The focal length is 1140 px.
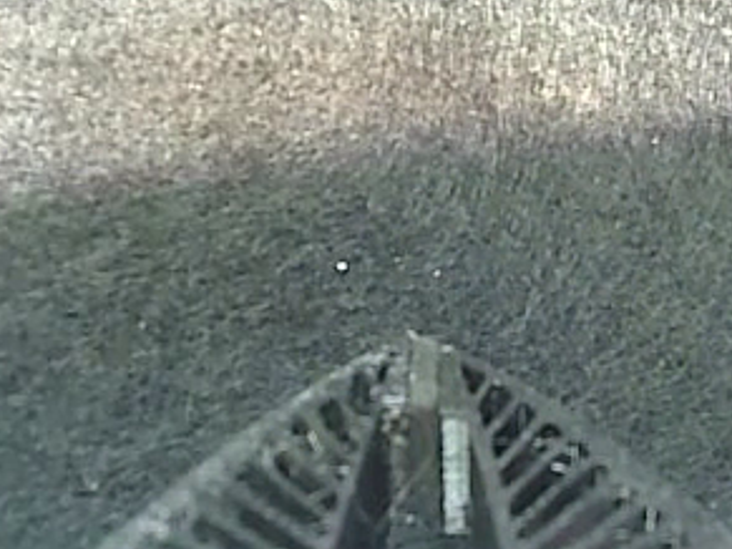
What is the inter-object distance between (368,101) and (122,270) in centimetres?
4.0

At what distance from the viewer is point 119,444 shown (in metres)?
0.149

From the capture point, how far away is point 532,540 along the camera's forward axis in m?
0.100

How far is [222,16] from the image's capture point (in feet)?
0.510

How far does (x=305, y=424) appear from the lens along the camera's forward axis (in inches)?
4.54

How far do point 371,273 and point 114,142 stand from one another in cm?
3.8

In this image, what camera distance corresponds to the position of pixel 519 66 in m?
0.161

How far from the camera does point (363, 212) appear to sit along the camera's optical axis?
0.511ft

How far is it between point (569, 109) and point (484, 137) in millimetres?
14

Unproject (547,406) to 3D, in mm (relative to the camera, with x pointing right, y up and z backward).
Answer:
(18, -13, -115)

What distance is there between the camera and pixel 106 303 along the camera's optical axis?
150 mm

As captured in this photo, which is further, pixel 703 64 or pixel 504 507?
pixel 703 64

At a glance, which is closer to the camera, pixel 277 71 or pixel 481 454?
pixel 481 454

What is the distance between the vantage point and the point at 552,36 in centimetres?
16.2

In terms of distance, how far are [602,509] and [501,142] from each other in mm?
70

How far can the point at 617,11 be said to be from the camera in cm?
16.4

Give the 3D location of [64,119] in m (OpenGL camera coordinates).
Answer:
(-0.039, 0.020, -0.152)

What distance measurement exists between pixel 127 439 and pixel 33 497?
12mm

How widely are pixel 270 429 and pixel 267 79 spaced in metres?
0.059

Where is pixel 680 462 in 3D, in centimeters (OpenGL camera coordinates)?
(4.4, -2.6, -15.9)

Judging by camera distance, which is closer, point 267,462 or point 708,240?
point 267,462
